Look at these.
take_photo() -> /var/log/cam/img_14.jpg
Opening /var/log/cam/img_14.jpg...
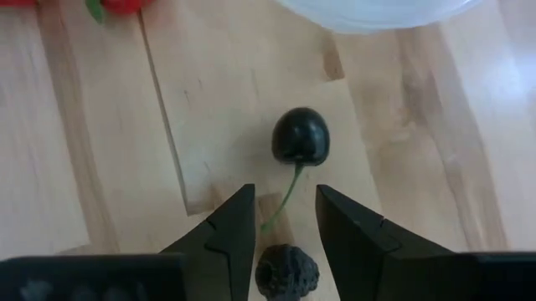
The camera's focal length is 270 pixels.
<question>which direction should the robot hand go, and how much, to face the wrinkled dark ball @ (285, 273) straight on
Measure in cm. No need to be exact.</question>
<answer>Left by 0 centimeters and down by 3 centimeters.</answer>
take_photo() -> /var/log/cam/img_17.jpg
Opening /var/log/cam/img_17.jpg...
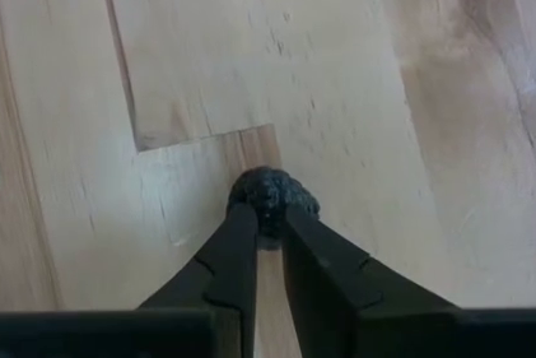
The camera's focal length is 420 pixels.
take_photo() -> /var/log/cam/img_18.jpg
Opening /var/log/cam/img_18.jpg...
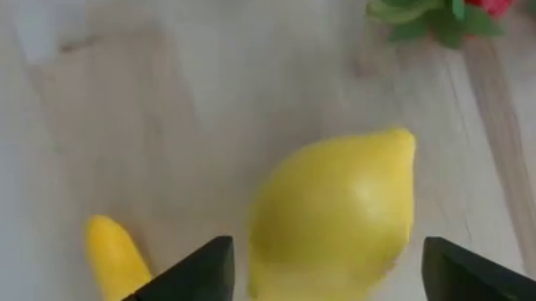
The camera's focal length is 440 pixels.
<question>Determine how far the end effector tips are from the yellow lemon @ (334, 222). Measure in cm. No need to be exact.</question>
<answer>1 centimeter.</answer>
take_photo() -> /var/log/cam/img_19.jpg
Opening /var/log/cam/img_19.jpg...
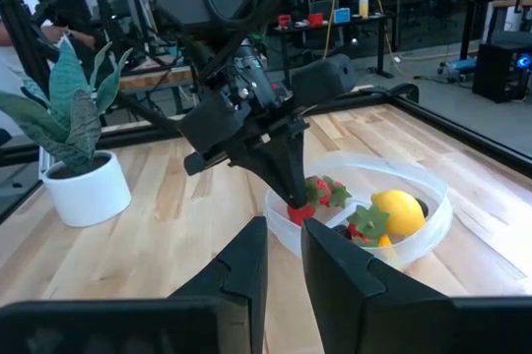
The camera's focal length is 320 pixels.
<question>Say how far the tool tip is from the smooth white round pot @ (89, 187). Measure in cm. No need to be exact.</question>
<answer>39 centimeters.</answer>
